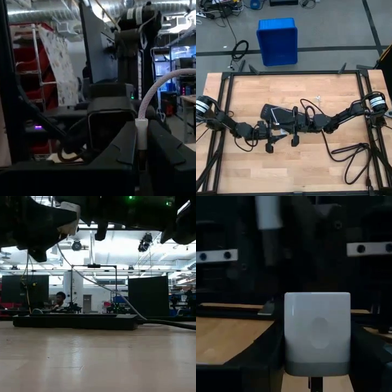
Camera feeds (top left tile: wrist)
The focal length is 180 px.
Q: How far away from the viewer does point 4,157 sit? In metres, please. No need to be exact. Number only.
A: 2.0
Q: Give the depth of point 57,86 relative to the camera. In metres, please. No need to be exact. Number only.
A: 2.1
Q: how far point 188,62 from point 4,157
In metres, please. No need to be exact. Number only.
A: 4.4
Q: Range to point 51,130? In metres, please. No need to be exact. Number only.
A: 0.5
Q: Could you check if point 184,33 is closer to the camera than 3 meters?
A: no
